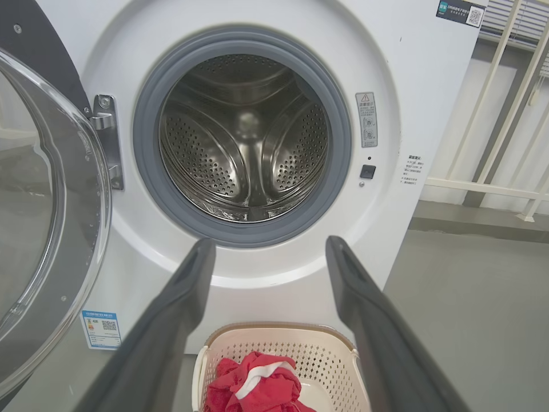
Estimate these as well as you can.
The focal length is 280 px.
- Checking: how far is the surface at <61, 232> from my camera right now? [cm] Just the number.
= 31.0
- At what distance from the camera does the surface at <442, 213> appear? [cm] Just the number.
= 150.8
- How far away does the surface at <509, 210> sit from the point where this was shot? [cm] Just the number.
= 164.1
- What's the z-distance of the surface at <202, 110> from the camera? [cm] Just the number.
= 75.9
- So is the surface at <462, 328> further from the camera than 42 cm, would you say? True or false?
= true
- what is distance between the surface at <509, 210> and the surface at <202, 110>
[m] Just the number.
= 1.854
